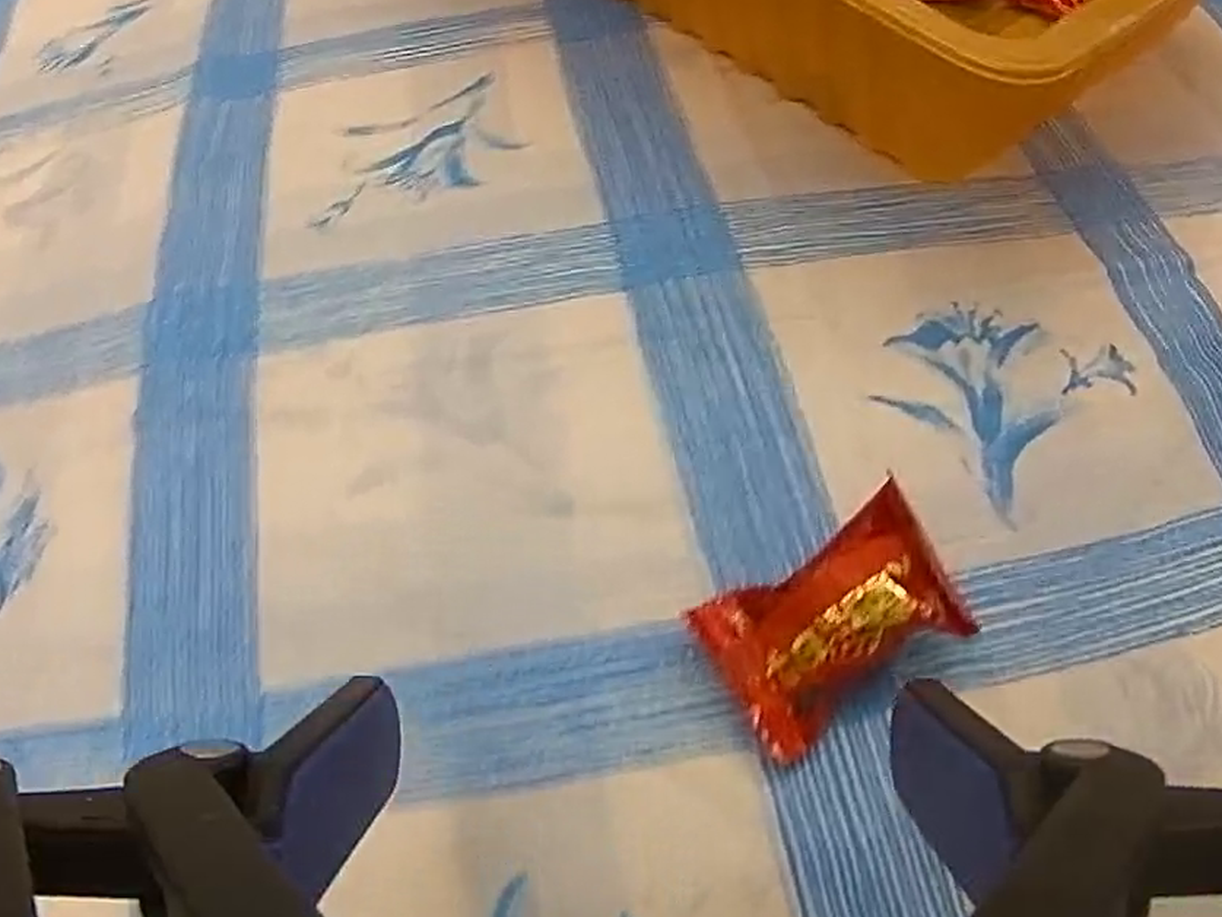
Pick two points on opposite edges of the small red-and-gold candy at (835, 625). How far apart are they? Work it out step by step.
Actual span ~ 4.5 cm
Edge pixels: (730, 695), (937, 558)
Apparent span = sqrt((937 - 730)**2 + (695 - 558)**2) = 248 px
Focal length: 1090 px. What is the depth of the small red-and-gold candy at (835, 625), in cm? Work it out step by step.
Distance = focal length * actual span / apparent span = 1090 * 4.5 / 248 = 19.8 cm
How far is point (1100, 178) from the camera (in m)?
0.284
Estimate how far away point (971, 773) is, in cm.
11.1
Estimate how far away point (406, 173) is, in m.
0.284
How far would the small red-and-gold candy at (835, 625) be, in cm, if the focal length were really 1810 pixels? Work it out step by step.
Distance = focal length * actual span / apparent span = 1810 * 4.5 / 248 = 32.8 cm
